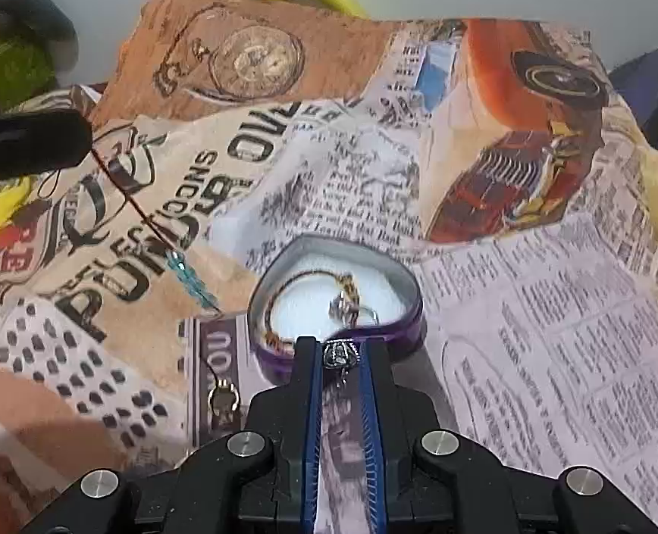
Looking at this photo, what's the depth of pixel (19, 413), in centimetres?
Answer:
21.0 cm
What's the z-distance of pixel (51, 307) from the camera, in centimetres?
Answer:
26.3 cm
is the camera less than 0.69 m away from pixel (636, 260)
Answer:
yep
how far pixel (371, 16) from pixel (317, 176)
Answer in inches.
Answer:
45.3 in
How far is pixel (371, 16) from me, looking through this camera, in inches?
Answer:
50.4 in
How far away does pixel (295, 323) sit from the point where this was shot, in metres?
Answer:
0.273 m
